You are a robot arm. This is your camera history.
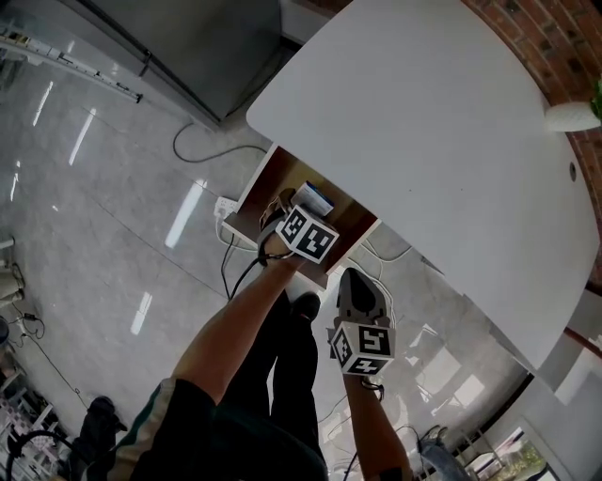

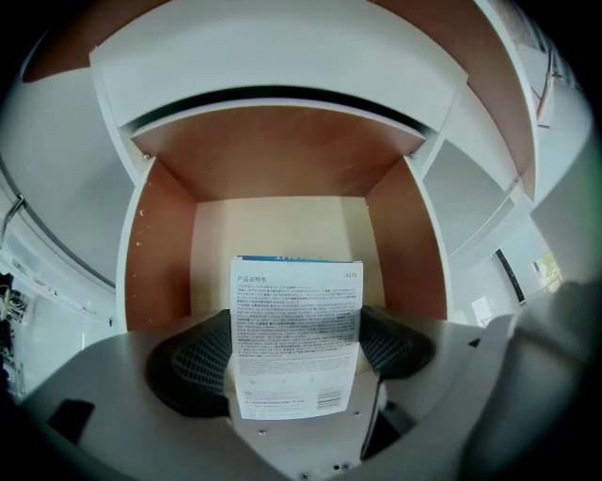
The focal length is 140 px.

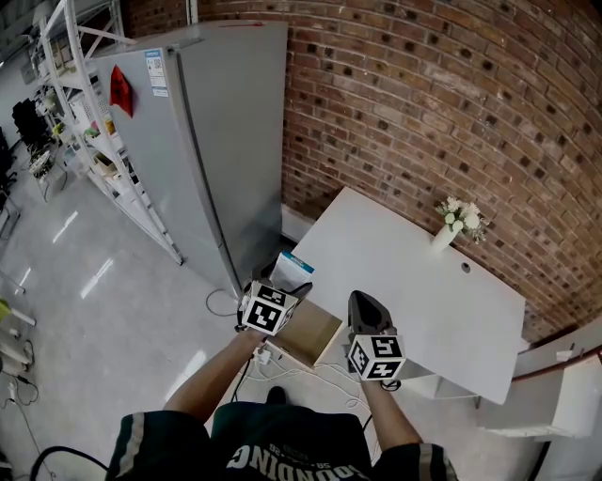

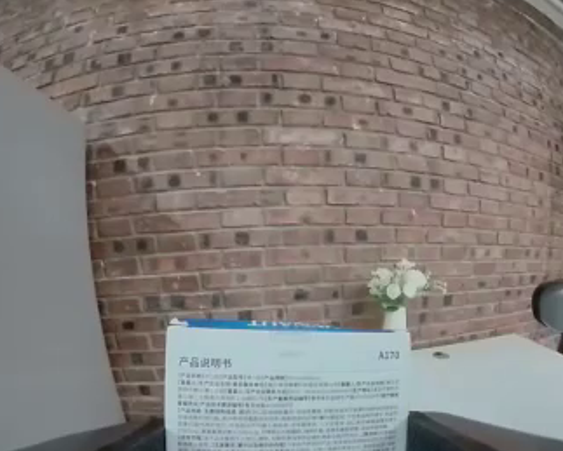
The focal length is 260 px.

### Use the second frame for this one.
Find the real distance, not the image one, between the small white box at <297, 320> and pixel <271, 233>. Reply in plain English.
approx 5.0 inches

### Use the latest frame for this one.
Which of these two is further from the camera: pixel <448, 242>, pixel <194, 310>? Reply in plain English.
Pixel <448, 242> is deeper.

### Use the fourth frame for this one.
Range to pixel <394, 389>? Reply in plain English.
I'd estimate 2.8 inches.

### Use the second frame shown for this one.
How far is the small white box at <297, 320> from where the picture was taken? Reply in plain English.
Roughly 2.9 inches.

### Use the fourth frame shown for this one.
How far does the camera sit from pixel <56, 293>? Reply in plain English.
The camera is 19.2 inches from pixel <56, 293>.

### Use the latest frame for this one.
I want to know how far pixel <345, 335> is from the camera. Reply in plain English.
It's about 3.0 inches away.

